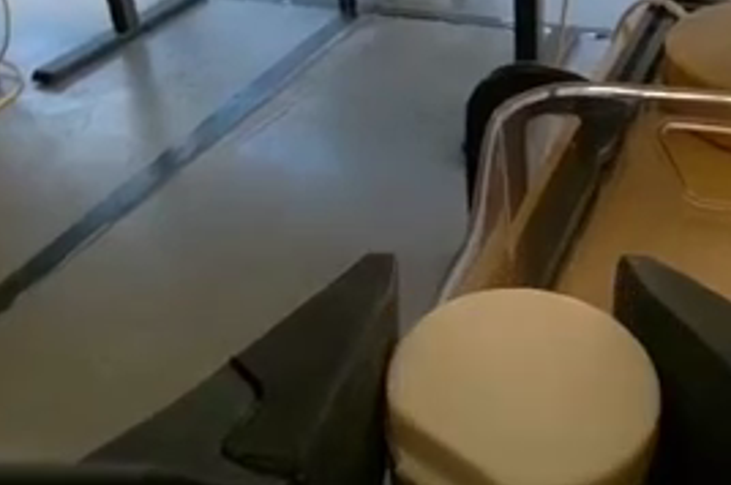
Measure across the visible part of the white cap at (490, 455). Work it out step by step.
Physical size ≈ 2.4 cm
Edges: (391, 455), (653, 455)
Apparent size = 653 − 391 = 262 px
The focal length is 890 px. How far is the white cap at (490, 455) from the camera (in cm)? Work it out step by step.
Depth = focal length × physical size ÷ apparent size = 890 × 2.4 ÷ 262 = 8.2 cm
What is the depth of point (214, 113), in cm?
232.2
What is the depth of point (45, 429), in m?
1.401
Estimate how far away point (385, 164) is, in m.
2.035
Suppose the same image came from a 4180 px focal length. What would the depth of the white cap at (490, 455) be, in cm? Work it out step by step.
Depth = focal length × physical size ÷ apparent size = 4180 × 2.4 ÷ 262 = 38.3 cm
